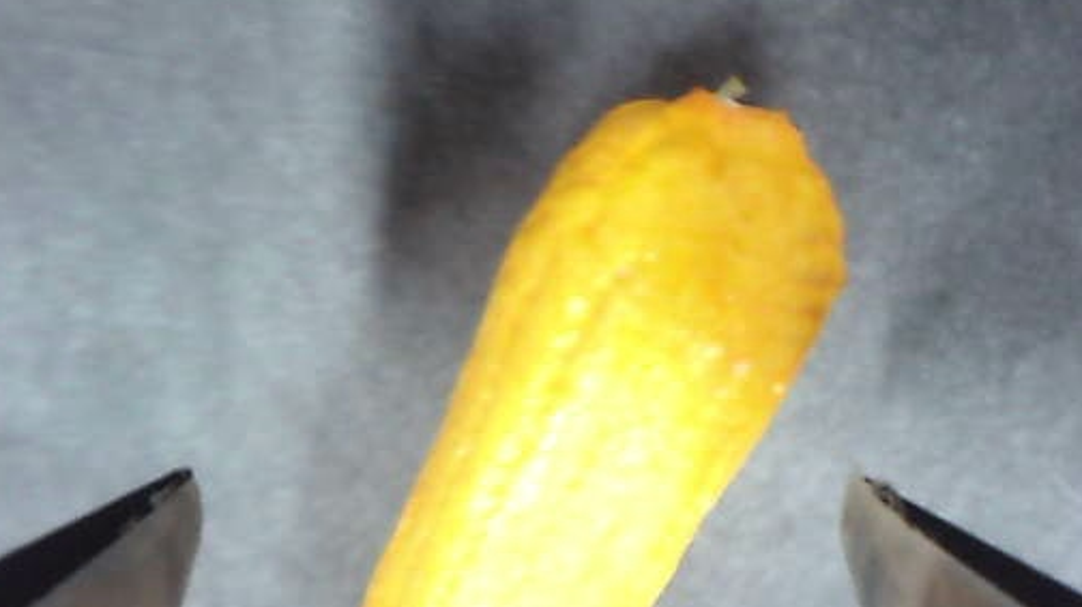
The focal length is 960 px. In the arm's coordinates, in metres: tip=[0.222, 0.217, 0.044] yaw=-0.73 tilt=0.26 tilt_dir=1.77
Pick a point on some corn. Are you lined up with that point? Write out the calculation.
Corn: at (595, 455)
Going straight down, the gripper lands at: (537, 496)
Error right in the image ≈ 0.008 m
Error up in the image ≈ 0.009 m
Image right, in the arm's axes = (cos(yaw), sin(yaw)) = (cos(-0.73), sin(-0.73)) = (0.745, -0.667)
Image up, in the arm's axes = (-sin(yaw), cos(yaw)) = (0.667, 0.745)
Move = error right · image right + error up · image up = 0.008 · (0.745, -0.667) + 0.009 · (0.667, 0.745) = (0.012, 0.001) m
New position = tip + move = (0.222, 0.217) + (0.012, 0.001) = (0.234, 0.218) m
Distance to move = √(0.012² + 0.001²) = 0.012 m
Lined up (within 0.02 m)? 0.012 < 0.02, so yes
